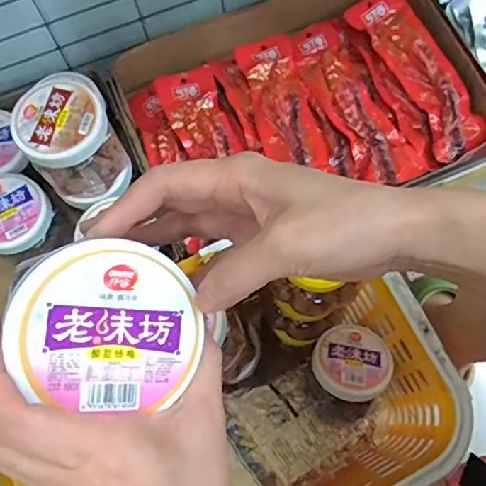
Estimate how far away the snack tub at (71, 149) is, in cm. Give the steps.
Endpoints: (40, 80), (95, 204)
Real size ≈ 14.0 cm
Size in the image = √((95 − 40)² + (204 − 80)²) = 136 px
Focal length ≈ 530 px
Depth = focal length × real size ÷ size in the image = 530 × 14.0 ÷ 136 = 54.6 cm
